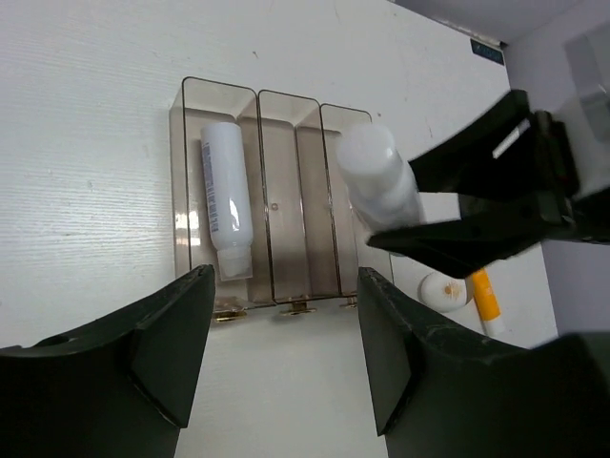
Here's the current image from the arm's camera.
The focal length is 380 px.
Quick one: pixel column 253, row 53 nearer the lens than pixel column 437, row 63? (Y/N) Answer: Y
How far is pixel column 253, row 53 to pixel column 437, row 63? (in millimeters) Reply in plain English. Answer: About 369 millimeters, straight-line.
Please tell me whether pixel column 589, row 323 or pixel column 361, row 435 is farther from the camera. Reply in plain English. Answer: pixel column 589, row 323
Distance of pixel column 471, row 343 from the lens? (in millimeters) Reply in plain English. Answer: Looks like 72 millimeters.
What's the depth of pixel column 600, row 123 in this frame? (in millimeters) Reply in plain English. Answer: Estimated at 185 millimeters.
